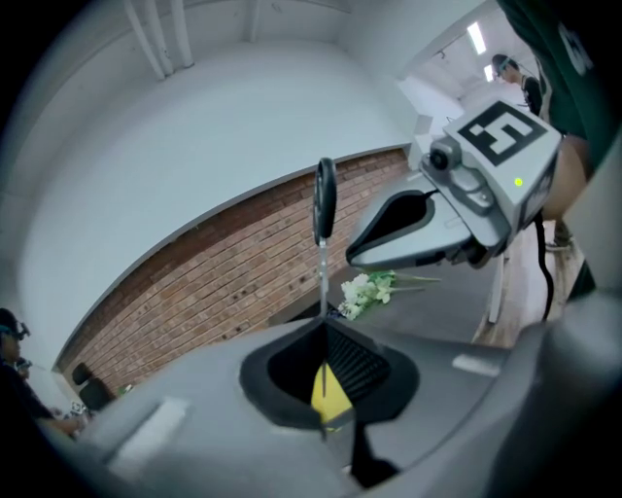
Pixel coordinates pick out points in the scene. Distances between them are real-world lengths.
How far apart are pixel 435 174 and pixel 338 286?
75.8 centimetres

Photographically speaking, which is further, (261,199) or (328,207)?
(261,199)

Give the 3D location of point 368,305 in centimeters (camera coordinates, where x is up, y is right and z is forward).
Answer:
(-22.9, 20.3, 52.7)

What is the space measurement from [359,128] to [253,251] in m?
1.150

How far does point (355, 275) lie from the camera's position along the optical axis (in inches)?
32.48

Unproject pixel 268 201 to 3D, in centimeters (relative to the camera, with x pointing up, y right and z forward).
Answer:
(27.4, -28.9, 85.0)

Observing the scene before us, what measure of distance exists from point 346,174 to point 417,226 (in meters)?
1.070

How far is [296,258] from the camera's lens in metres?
0.909

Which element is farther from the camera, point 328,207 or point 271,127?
point 271,127

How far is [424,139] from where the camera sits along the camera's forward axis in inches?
44.26

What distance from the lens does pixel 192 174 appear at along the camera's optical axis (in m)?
0.587

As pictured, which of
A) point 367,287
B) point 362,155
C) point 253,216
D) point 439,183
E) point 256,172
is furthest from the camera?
point 362,155

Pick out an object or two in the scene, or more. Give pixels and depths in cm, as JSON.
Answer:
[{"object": "scissors", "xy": [324, 199], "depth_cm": 10.9}]

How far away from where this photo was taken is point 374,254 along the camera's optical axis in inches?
4.83

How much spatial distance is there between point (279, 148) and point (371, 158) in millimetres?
819

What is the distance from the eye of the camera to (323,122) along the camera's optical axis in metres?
0.809

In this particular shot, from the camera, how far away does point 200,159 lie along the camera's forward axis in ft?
1.947

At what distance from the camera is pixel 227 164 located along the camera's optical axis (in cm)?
64.5
